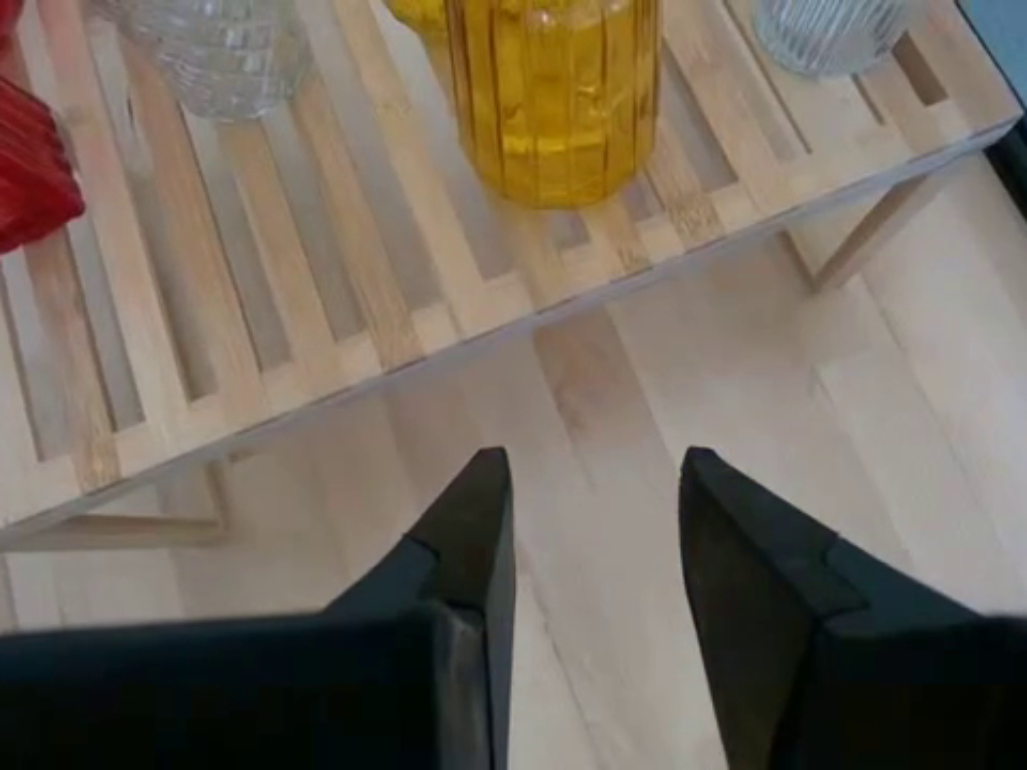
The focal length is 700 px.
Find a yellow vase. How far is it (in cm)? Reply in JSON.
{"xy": [555, 56], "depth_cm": 17.3}
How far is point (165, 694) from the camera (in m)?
0.035
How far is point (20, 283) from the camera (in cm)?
25.0
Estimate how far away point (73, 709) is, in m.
0.035
